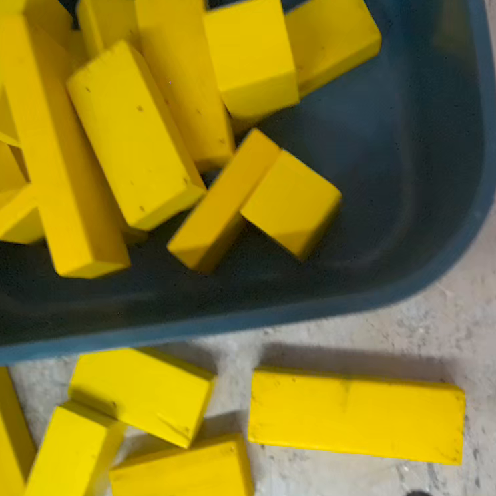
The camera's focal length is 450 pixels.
| est. length of the yellow block @ 312,409 | 90 millimetres |
| the yellow block @ 312,409 → the short yellow wooden brick @ 67,484 length | 108 millimetres |
| the short yellow wooden brick @ 67,484 camera range | 190 millimetres |
